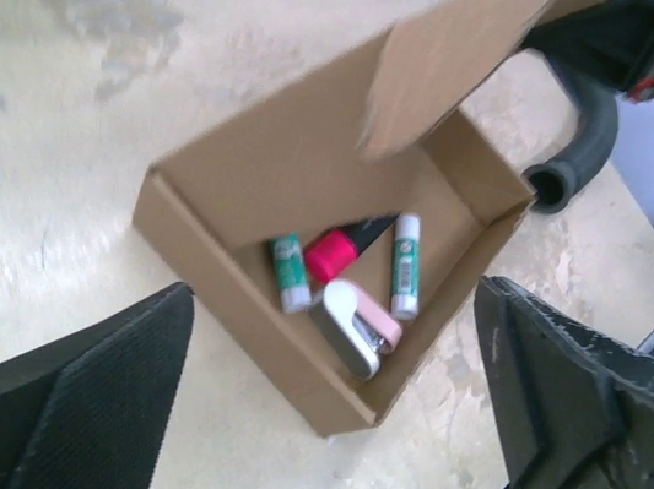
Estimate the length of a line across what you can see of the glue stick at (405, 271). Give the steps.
Real size ≈ 8.5 cm
Endpoints: (405, 319), (407, 213)
Size in pixels = √((407 − 405)² + (319 − 213)²) = 106 px
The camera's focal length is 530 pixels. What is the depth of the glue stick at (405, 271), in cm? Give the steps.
Depth = focal length × real size / size in pixels = 530 × 8.5 / 106 = 42.5 cm
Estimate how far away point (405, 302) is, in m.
0.392
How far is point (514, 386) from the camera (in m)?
0.128
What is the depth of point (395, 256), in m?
0.415
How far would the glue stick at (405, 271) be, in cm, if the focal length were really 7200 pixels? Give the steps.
Depth = focal length × real size / size in pixels = 7200 × 8.5 / 106 = 577.4 cm
